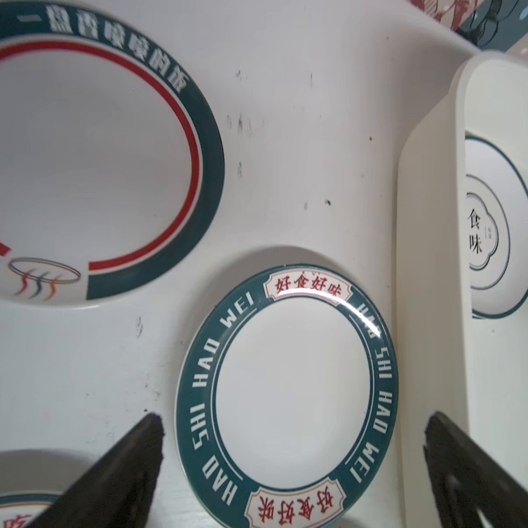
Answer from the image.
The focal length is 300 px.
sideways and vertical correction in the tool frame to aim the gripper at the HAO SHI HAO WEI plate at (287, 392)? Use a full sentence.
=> To center the HAO SHI HAO WEI plate at (287, 392) on the tool axis, the gripper moves 0.1in left and 4.3in down.
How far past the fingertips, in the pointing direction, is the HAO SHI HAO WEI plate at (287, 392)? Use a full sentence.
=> Ignoring sideways offset, the HAO SHI HAO WEI plate at (287, 392) is ahead of the fingertips along the gripper's axis by 4.1in.
